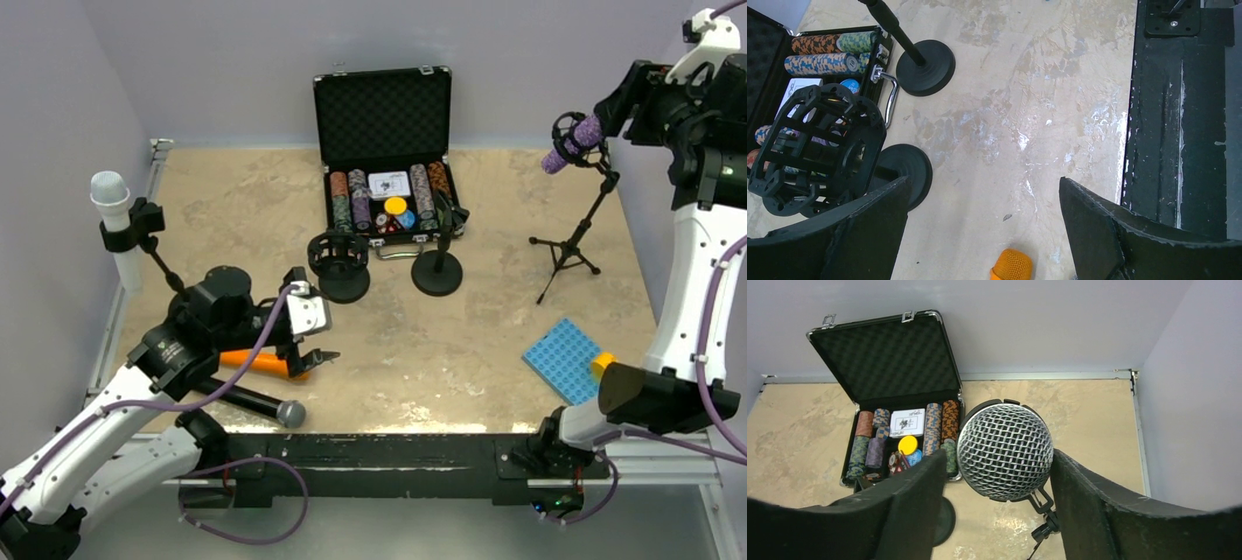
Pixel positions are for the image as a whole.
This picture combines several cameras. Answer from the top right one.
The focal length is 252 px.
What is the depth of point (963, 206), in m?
0.364
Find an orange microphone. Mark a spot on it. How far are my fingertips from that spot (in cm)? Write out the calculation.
Where the fingertips would meet: at (984, 183), depth: about 14.8 cm
Orange microphone: at (1013, 265), depth: about 28.6 cm
Forward = object depth - fingertip depth = 28.6 - 14.8 = 13.8 cm
Right of the fingertips: about 2.5 cm
Down from the fingertips: about 11.8 cm
Total distance = sqrt(forward^2 + right^2 + down^2) = sqrt(13.8^2 + 2.5^2 + 11.8^2) = 18.3 cm
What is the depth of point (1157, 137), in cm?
33.3
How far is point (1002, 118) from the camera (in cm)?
39.3
